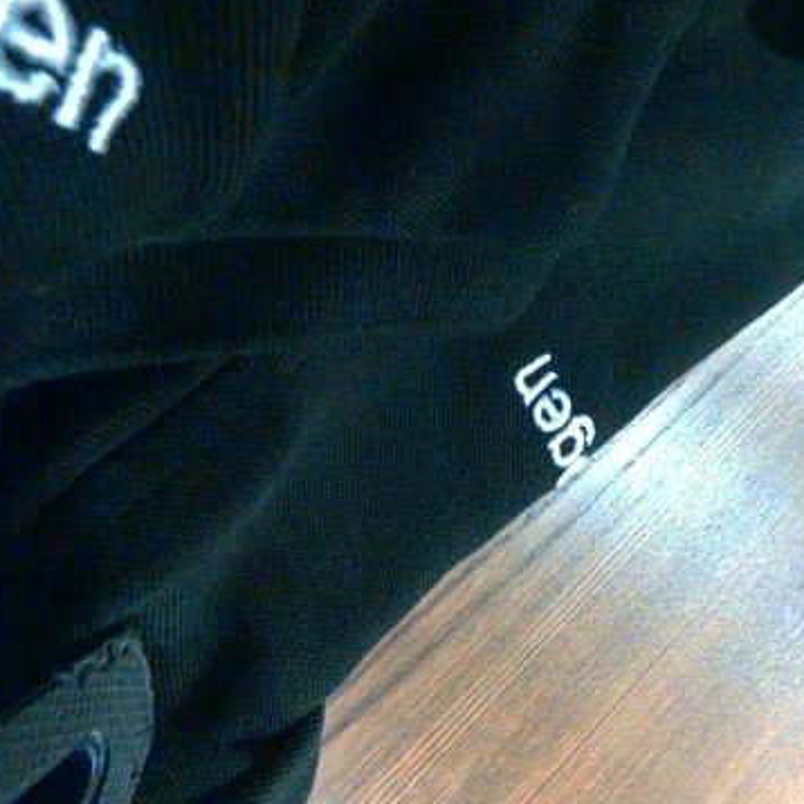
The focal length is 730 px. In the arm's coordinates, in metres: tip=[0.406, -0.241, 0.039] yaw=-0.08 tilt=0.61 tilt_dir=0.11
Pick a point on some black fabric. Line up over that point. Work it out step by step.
Black fabric: pixel (158, 353)
Where the gripper would land: (371, 529)
Gap right in the picture ≈ -0.031 m
Gap up in the picture ≈ 0.039 m
Picture right, in the arm's axes = (cos(yaw), sin(yaw)) = (cos(-0.08), sin(-0.08)) = (0.997, -0.080)
Picture up, in the arm's axes = (-sin(yaw), cos(yaw)) = (0.080, 0.997)
Move = gap right × picture right + gap up × picture up = -0.031 × (0.997, -0.080) + 0.039 × (0.080, 0.997) = (-0.028, 0.041) m
Goal = tip + move = (0.406, -0.241) + (-0.028, 0.041) = (0.378, -0.200) m
Distance to move = √((-0.028)² + 0.041²) = 0.050 m
Lined up already (within 0.02 m)? 0.050 ≥ 0.02, so no
